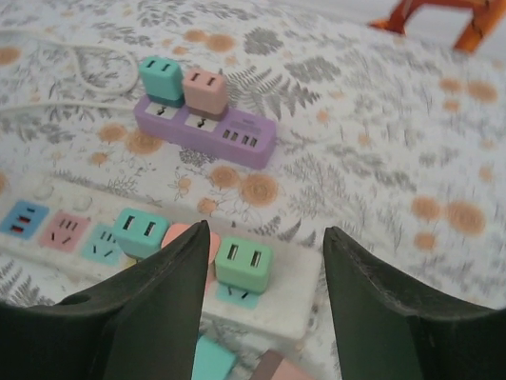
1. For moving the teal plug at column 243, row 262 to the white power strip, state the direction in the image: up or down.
up
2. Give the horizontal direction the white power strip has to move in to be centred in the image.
right
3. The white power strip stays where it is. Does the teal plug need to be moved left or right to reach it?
left
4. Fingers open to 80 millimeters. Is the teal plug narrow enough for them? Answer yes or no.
yes
